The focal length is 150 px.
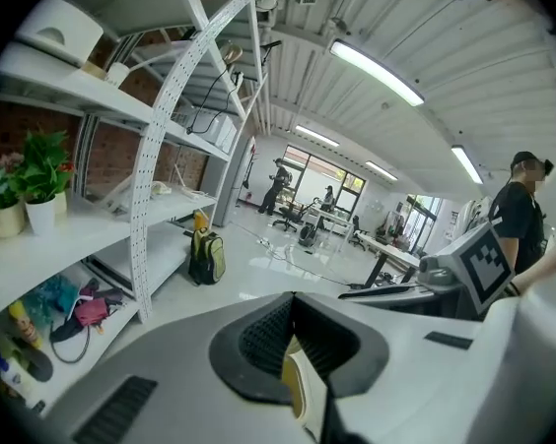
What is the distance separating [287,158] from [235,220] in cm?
262.4

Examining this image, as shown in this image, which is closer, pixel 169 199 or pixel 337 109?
pixel 169 199

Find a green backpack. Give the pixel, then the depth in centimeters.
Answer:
(208, 255), 110.3 centimeters

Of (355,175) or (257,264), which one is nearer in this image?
(257,264)

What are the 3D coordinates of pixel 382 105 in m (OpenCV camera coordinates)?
(1.714, -1.974, 1.764)

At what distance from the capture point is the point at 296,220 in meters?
3.71

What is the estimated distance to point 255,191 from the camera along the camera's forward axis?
4.59 metres

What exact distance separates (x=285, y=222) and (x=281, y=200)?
1086mm

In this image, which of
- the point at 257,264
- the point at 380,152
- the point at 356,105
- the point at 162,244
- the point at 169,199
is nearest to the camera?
the point at 169,199

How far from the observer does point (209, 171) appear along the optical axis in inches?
84.31

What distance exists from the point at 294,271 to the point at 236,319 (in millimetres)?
1892

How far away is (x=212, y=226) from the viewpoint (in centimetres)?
227.7

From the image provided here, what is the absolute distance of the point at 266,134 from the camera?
4.23 m

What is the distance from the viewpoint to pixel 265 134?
4231 mm

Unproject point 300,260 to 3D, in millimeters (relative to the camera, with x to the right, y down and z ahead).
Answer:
(335, 591, 2219)

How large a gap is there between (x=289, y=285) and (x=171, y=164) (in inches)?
72.11

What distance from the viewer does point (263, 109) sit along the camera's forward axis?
296.9 cm

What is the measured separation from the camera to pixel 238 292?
1.17m
